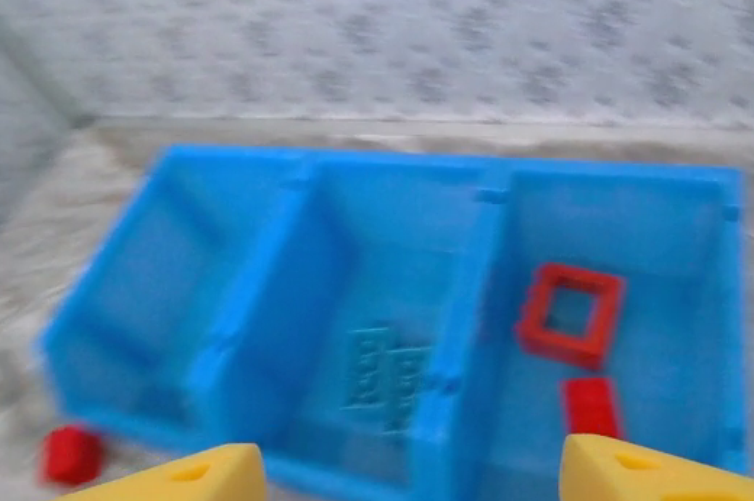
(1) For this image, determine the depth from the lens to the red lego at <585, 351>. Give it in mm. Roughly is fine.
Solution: 388
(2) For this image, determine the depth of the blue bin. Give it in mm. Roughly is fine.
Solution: 453
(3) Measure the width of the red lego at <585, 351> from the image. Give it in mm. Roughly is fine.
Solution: 64
